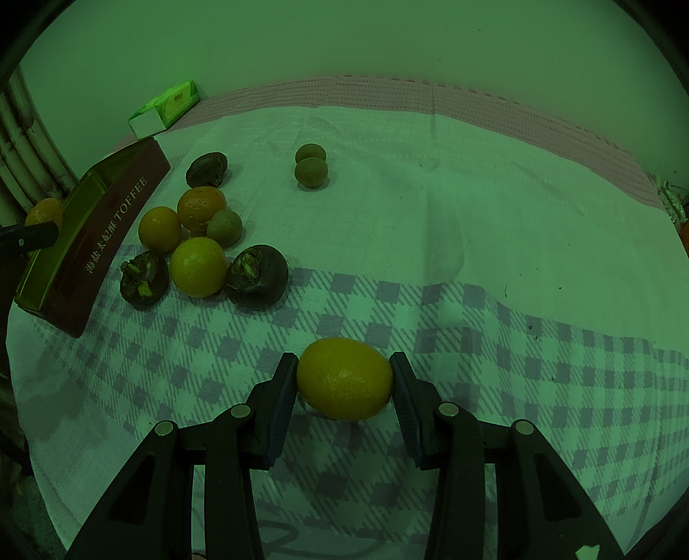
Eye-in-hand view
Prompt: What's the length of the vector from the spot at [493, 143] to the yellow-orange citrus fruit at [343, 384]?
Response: 28.2 centimetres.

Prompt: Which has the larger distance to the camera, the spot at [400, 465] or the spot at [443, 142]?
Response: The spot at [443, 142].

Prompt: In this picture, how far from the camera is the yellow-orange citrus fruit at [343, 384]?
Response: 9.5 centimetres.

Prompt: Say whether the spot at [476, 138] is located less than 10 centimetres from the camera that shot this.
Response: Nope.

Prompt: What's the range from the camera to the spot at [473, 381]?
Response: 10.1 centimetres.

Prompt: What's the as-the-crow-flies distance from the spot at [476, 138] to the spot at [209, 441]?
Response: 32.3 centimetres.

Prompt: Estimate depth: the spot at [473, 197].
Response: 17.7 centimetres.

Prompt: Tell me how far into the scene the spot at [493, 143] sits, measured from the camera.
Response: 21.9 centimetres.

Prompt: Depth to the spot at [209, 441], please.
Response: 6.0 centimetres.

